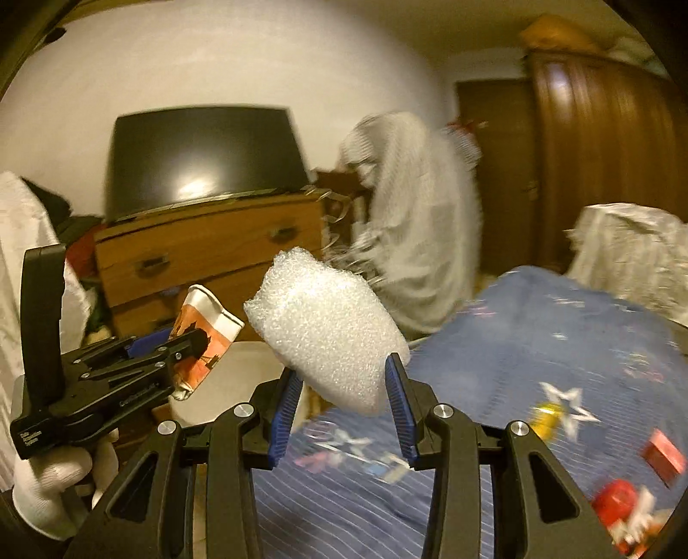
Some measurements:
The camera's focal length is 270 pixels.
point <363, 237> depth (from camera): 1.293 m
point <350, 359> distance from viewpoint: 0.107 m
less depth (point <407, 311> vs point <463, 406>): point <463, 406>
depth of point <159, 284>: 0.620 m
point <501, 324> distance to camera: 0.600 m
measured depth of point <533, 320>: 0.603 m
